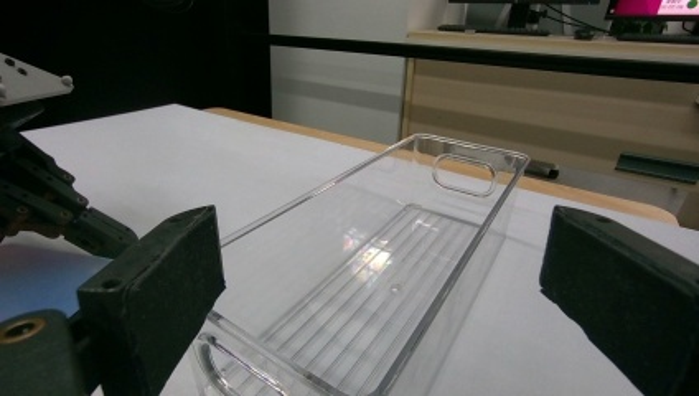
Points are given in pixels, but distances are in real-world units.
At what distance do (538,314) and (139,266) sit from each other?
0.768ft

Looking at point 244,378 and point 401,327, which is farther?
point 401,327

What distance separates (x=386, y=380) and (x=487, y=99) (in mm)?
1418

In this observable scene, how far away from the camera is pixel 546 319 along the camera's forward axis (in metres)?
0.22

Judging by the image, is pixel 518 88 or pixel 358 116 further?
pixel 358 116

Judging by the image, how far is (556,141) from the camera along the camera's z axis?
4.190 feet

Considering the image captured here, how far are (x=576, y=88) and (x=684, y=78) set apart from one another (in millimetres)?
325

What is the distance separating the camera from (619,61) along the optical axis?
0.92 m

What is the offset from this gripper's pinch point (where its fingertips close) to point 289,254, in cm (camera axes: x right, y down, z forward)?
(-4.3, 2.7, 9.7)

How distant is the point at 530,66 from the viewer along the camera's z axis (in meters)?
1.03

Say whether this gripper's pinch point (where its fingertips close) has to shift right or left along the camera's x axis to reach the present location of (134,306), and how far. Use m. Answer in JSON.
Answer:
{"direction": "left", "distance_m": 0.044}

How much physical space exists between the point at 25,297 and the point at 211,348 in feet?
0.58

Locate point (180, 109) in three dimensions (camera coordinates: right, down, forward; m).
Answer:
(-0.318, -0.165, 0.675)

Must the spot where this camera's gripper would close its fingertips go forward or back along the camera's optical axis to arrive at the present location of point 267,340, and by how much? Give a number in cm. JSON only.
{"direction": "forward", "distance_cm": 9.0}

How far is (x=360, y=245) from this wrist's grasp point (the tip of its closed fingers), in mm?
175

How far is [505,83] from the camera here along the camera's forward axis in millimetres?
1291

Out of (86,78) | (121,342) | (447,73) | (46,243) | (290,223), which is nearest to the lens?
(121,342)

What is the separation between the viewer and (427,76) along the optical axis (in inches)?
56.68

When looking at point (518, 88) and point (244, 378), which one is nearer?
point (244, 378)

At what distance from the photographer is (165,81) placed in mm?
1291

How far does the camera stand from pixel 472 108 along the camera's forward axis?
4.587 feet

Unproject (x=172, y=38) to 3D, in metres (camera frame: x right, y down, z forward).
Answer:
(-0.622, -0.559, 1.256)

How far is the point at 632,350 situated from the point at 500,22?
215.3 cm

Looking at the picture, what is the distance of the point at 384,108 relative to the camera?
1582mm

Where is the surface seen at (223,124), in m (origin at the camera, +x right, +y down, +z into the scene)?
(-0.206, -0.119, 0.589)

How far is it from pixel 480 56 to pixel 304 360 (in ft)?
3.63

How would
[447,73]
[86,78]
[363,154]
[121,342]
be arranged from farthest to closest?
[447,73], [86,78], [363,154], [121,342]
